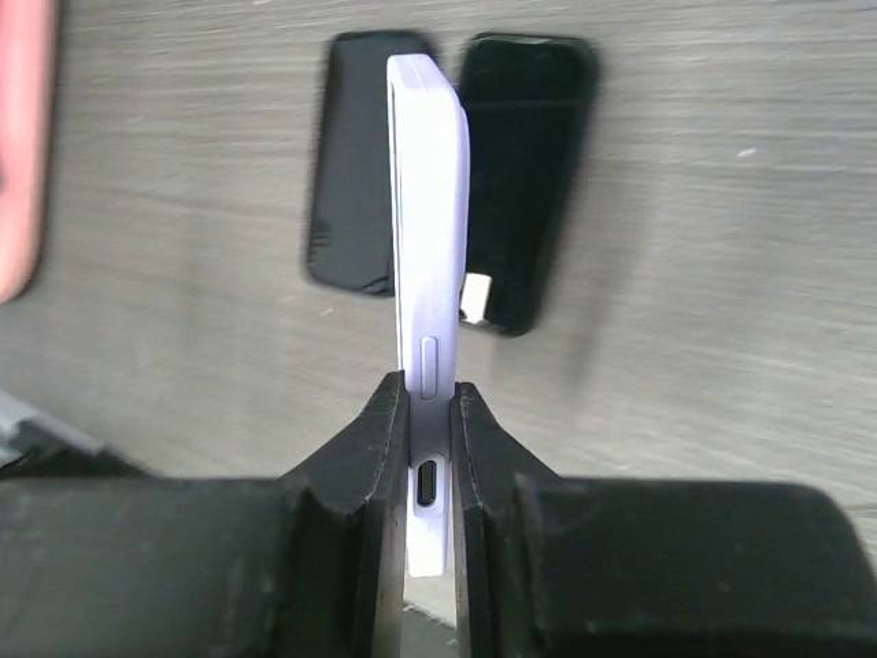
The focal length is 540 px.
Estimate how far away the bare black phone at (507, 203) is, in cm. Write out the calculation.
Real span ≈ 14.7 cm
Edge pixels: (486, 325), (537, 36)
Apparent span = √((537 − 486)² + (325 − 36)²) = 293 px
Depth = focal length × real span / apparent span = 540 × 14.7 / 293 = 27.1 cm
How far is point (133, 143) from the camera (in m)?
0.425
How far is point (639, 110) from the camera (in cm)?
25.3
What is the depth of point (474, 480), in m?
0.079
